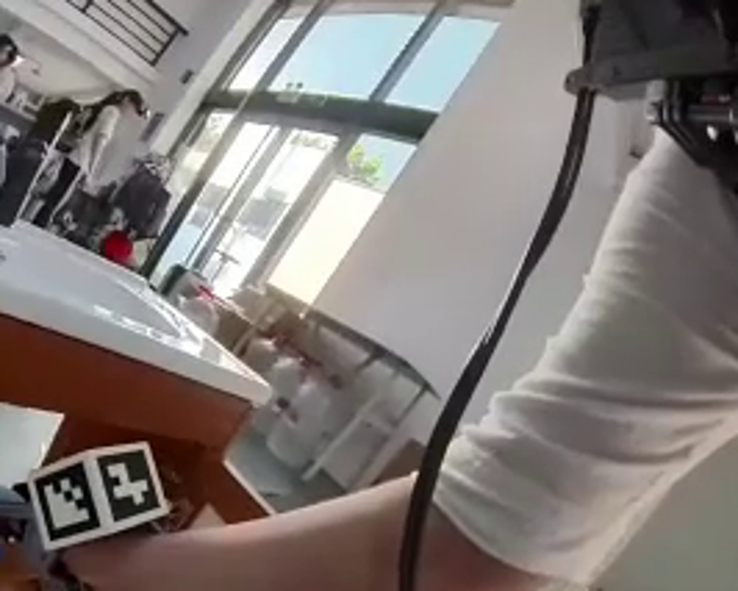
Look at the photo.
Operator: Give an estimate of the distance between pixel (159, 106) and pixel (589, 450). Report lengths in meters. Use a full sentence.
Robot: The segment joining pixel (159, 106) and pixel (589, 450) has a length of 6.07 m.
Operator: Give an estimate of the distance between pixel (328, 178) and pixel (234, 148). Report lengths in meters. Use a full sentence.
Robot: The segment joining pixel (328, 178) and pixel (234, 148) has a length of 1.41 m.
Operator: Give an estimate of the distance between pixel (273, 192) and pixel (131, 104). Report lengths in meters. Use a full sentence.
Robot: The segment joining pixel (273, 192) and pixel (131, 104) has a length of 1.49 m.
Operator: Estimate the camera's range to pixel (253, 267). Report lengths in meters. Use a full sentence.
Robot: In camera coordinates, pixel (253, 267) has a depth of 3.74 m.
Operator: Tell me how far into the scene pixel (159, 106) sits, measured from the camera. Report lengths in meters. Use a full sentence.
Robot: In camera coordinates, pixel (159, 106) has a depth of 5.08 m.
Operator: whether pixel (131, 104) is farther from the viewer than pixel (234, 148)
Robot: No.
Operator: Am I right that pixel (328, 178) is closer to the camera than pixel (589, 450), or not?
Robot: No.
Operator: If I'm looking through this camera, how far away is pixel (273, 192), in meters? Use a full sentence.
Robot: From the viewpoint of this photo, pixel (273, 192) is 4.11 m away.
